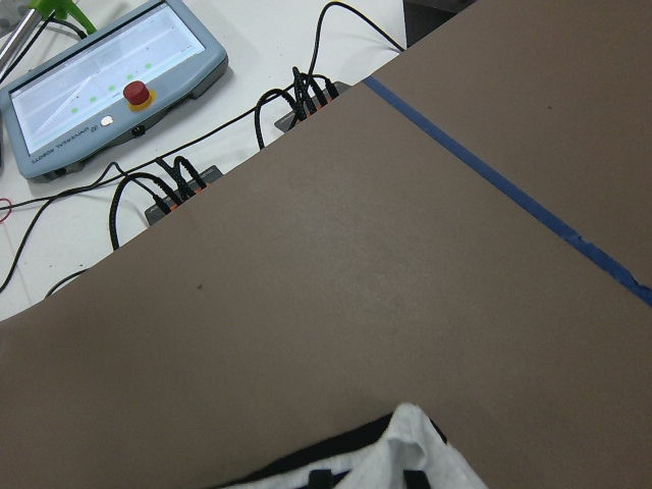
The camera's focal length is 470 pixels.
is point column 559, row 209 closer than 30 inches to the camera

Yep

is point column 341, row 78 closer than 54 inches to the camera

Yep

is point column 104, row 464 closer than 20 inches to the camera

Yep

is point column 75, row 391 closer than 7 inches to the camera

Nope

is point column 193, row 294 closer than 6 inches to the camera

Nope

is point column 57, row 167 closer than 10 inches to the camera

Nope

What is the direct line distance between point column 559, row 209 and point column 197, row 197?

It's about 11 inches.

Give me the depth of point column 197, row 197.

Roughly 15 inches from the viewpoint.

